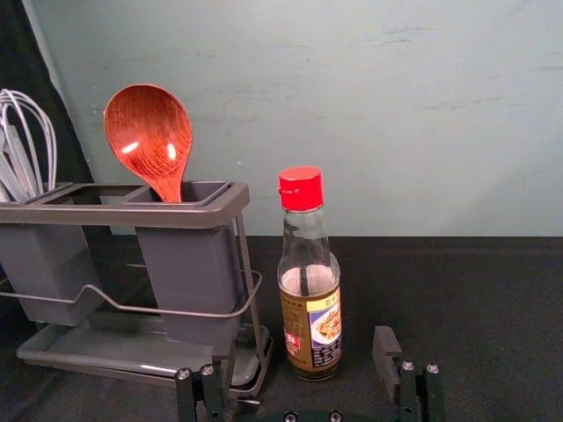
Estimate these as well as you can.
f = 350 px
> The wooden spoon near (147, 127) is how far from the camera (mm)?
257mm
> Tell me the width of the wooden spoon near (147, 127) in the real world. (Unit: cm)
5.8cm
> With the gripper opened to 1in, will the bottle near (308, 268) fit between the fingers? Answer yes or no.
no
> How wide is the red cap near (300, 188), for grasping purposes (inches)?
1.1in
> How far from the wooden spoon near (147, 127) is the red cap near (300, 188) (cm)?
12.6cm
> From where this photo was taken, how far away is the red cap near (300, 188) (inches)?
8.8in
